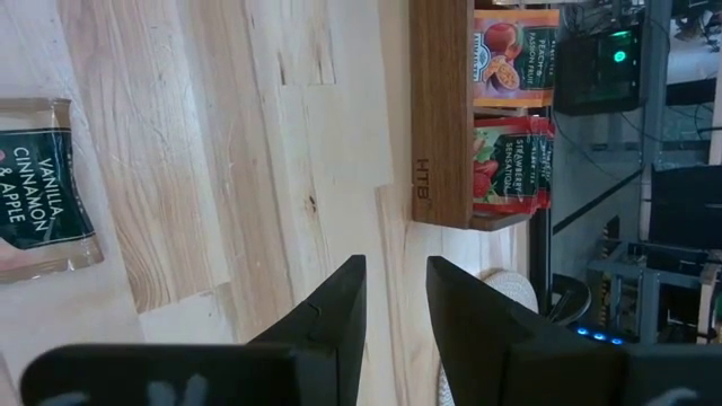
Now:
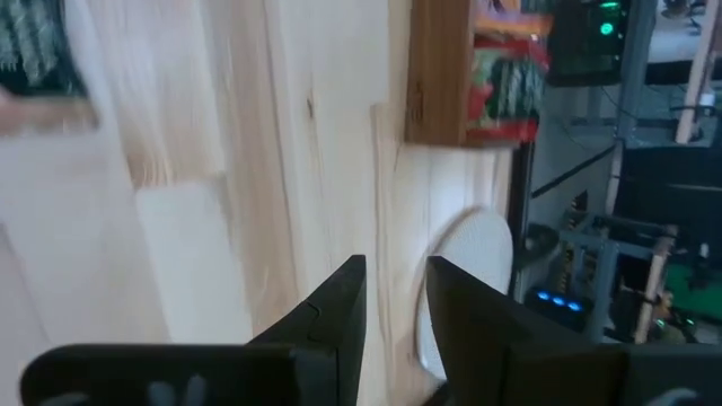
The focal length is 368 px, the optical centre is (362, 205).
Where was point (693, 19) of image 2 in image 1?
[709, 38]
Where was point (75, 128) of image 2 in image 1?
[79, 265]
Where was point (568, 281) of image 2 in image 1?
[607, 314]
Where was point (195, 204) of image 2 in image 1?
[199, 317]
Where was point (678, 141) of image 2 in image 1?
[711, 163]
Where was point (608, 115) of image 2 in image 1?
[631, 140]
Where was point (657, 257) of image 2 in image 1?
[705, 286]
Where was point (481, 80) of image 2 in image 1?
[485, 157]
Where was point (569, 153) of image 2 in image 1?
[594, 180]
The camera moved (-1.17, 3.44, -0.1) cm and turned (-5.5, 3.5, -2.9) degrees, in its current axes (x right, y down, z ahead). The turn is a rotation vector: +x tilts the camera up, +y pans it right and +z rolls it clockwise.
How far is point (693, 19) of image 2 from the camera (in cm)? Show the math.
Same point in image 1: (709, 38)
Lens distortion: small
Without the rotation = (709, 38) rotated by (5.5, -3.5, 2.9) degrees = (692, 22)
Parallax in y = 22 − 19 = 3 px, too small to triangulate
Depth by eye ≈ 262.5 cm
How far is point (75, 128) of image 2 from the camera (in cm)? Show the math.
Same point in image 1: (79, 265)
Lens distortion: small
Without the rotation = (79, 265) rotated by (5.5, -3.5, 2.9) degrees = (42, 216)
Parallax in y = 216 − 128 = 88 px
Pixels from centre = 216 − 205 = 11 px
Depth = (focal length × move down − pixels from centre × move ahead) / parallax = (368 × 3.44 − 11 × (-0.1)) / 88 = (1265.92 − (-1.1)) / 88 = 1267.02 / 88 = 14.4 cm
